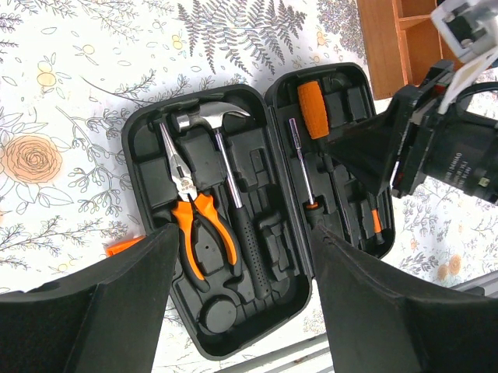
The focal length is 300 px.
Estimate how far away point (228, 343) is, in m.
0.306
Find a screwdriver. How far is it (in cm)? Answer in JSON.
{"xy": [313, 211], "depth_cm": 33.8}
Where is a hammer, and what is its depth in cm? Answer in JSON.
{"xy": [210, 116], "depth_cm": 27.9}
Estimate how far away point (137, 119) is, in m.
0.245
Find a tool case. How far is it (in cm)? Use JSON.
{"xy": [226, 318], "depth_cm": 30.5}
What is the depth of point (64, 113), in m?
0.246
